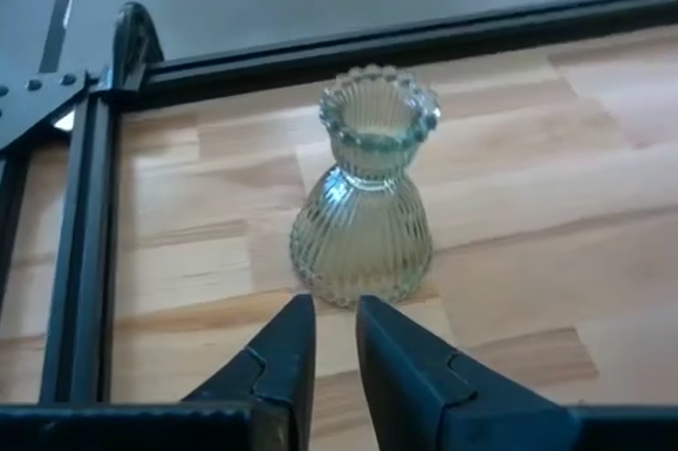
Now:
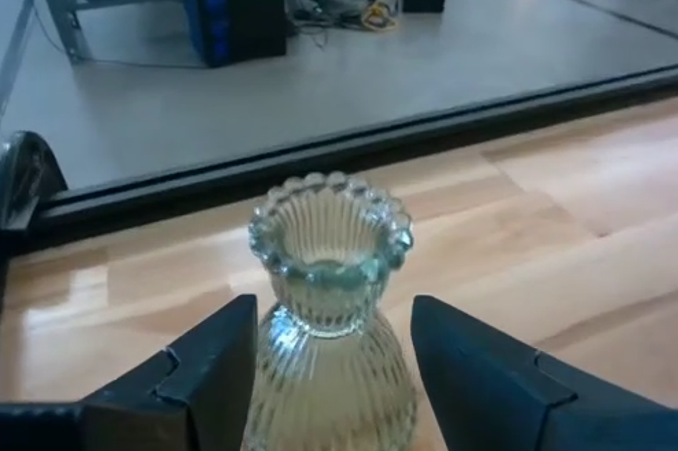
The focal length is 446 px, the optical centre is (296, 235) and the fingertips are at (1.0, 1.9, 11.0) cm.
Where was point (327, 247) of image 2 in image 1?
[376, 124]
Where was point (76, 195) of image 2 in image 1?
[175, 64]
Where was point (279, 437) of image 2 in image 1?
[322, 262]
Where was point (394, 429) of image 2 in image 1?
[408, 271]
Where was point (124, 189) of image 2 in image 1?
[214, 63]
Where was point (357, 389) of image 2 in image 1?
[382, 233]
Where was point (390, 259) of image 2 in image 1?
[416, 134]
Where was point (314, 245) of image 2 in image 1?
[367, 122]
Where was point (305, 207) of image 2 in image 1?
[362, 91]
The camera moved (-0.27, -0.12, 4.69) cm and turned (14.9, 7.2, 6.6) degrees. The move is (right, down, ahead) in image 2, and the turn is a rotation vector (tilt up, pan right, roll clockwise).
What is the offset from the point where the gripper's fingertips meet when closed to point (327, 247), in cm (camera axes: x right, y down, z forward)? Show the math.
Same point in image 1: (376, 124)
Lens distortion: small
Corrected for the turn = (376, 124) rotated by (-14.9, -7.2, -6.6) degrees = (311, 238)
Shift in x = 311 - 327 = -16 px
Pixels from centre = 311 - 296 = 15 px
Depth = (focal length * move right - pixels from centre * move ahead) / shift = (446 * (-0.27) - 15 * 4.69) / (-16) = (-120.42 - 70.35) / (-16) = -190.77 / (-16) = 11.9 cm
Right of the camera = (x - centre x) * depth / focal length = (327 - 296) * 11.9 / 446 = 0.8 cm
Down from the camera = (y - centre y) * depth / focal length = (247 - 235) * 11.9 / 446 = 0.3 cm
From the fingertips = (right, down, depth) - fingertips = (0.8, 0.3, 11.9) - (1.0, 1.9, 11.0) = (-0.2, -1.6, 0.9) cm
Between the fingers? maybe
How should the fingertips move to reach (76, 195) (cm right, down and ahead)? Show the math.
Same point in image 1: (175, 64)
Lens distortion: small
Corrected for the turn = (175, 64) rotated by (-14.9, -7.2, -6.6) degrees = (109, 201)
Shift in x = 109 - 76 = 33 px
Pixels from centre = 109 - 296 = -187 px
Depth = (focal length * move right - pixels from centre * move ahead) / shift = (446 * (-0.27) - (-187) * 4.69) / 33 = (-120.42 - (-877.03)) / 33 = 756.61 / 33 = 22.9 cm
Right of the camera = (x - centre x) * depth / focal length = (76 - 296) * 22.9 / 446 = -11.3 cm
Down from the camera = (y - centre y) * depth / focal length = (195 - 235) * 22.9 / 446 = -2.1 cm
From the fingertips = (right, down, depth) - fingertips = (-11.3, -2.1, 22.9) - (1.0, 1.9, 11.0) = (-12.3, -4.0, 11.9) cm
Between the fingers? no
